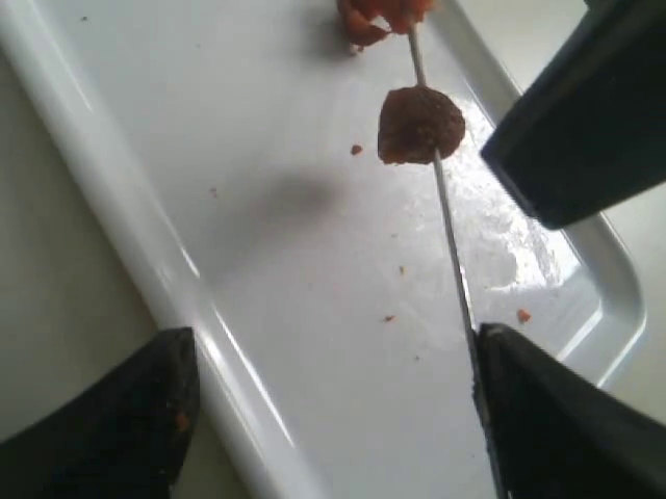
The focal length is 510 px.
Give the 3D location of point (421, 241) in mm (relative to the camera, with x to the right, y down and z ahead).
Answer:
(34, 6, 190)

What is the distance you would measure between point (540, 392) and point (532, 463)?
0.014 meters

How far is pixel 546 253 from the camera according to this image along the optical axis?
22.0 centimetres

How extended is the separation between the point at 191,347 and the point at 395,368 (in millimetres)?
75

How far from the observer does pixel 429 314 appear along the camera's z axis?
0.179 metres

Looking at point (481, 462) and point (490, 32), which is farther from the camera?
point (490, 32)

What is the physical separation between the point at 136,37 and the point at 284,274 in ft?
0.295

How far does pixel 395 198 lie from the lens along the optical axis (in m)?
0.191

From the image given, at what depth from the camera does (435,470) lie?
0.521 ft

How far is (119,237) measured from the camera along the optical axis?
134 mm

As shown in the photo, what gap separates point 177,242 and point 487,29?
0.203 m

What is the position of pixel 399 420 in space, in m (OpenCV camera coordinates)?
(0.021, 0.060, 0.159)

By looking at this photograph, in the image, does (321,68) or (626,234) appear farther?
(626,234)

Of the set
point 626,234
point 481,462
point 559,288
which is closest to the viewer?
point 481,462

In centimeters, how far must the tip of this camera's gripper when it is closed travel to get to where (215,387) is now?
3.4

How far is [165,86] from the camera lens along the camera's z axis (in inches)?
6.46

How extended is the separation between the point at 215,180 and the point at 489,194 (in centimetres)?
11.8

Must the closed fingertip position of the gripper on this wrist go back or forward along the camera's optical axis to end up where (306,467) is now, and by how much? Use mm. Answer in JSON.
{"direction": "forward", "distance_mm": 19}

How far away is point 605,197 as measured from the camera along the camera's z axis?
0.102 metres

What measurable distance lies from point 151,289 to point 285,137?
2.85 inches

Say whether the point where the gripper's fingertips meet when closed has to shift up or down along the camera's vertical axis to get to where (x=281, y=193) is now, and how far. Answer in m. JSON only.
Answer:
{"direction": "up", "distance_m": 0.043}

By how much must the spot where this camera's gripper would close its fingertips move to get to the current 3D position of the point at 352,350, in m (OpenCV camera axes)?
(0.005, 0.007, 0.040)

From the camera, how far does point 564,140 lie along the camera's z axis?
0.329ft

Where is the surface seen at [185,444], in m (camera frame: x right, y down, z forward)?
(-0.031, 0.047, 0.111)

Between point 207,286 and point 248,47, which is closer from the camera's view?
point 207,286

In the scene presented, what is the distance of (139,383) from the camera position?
0.089 metres

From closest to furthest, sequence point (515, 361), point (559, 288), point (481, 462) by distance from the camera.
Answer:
point (515, 361) < point (481, 462) < point (559, 288)
